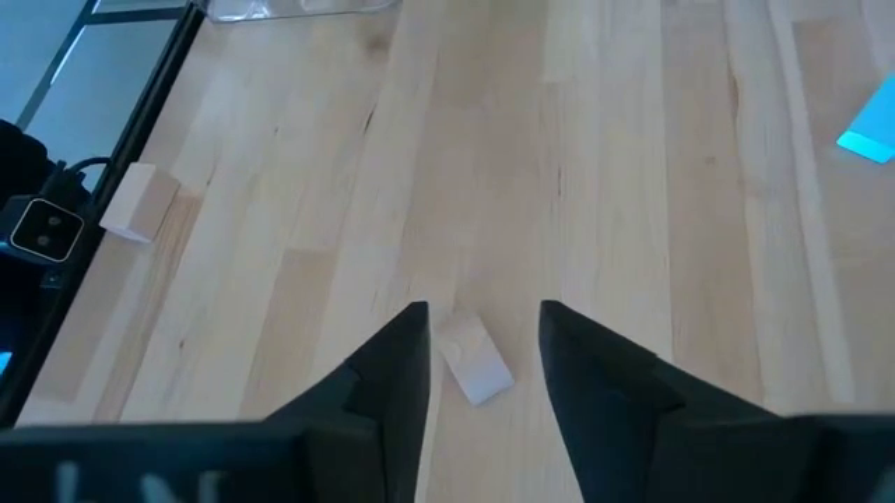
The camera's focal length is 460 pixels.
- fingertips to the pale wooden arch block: 6.9 in.
